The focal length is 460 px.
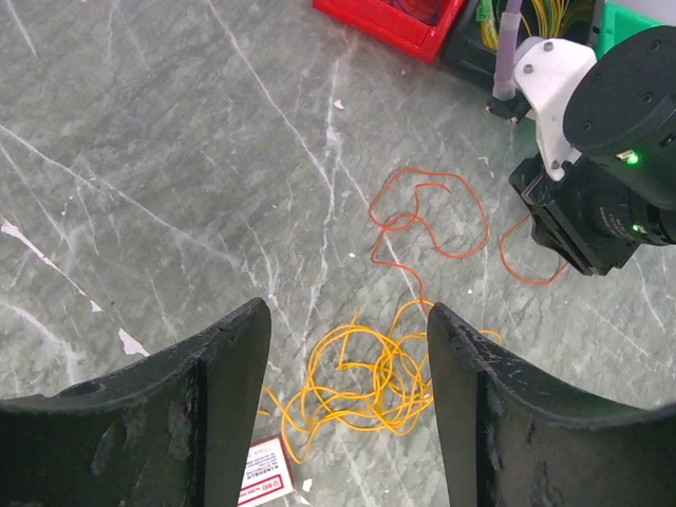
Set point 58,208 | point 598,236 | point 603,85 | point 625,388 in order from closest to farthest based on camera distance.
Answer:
point 603,85 < point 598,236 < point 58,208 < point 625,388

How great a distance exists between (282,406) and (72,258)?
189 mm

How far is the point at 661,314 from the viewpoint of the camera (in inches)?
16.57

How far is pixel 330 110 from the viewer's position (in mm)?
414

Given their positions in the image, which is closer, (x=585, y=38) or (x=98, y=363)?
(x=98, y=363)

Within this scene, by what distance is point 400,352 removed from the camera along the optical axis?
0.357 metres

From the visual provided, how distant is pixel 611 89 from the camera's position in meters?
0.191

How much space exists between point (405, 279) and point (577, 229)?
0.145 metres

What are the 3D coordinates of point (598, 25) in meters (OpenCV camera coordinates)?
(0.235, -0.205, 0.394)

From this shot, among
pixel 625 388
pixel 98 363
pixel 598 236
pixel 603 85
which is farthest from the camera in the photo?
pixel 625 388

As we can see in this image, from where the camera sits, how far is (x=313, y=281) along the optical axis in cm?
37.1

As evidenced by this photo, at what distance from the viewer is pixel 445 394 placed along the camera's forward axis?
11.3cm

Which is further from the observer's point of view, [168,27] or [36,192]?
[168,27]

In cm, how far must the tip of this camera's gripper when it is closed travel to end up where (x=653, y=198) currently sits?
15.7

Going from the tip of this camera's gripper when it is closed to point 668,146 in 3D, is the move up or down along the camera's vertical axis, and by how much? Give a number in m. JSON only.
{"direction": "up", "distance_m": 0.061}

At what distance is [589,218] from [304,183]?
22.2 cm

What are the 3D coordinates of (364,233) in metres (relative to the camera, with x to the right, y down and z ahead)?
(0.024, -0.017, 0.389)

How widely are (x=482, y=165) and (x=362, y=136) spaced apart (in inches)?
4.64

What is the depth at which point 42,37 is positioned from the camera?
0.384m

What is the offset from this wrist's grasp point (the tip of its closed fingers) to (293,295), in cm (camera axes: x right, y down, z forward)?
(-3.8, 1.5, 21.7)

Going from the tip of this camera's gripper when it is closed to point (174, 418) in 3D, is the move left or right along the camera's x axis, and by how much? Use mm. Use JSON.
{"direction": "left", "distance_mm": 30}

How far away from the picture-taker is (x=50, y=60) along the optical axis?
1.248 feet

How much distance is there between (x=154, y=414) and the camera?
2.73 inches

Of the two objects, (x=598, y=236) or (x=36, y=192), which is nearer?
(x=598, y=236)

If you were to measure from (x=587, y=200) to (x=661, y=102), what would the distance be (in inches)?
4.55

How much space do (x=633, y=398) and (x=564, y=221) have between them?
22.4 cm

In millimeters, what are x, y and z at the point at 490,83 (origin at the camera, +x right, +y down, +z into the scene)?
(148, -164, 433)
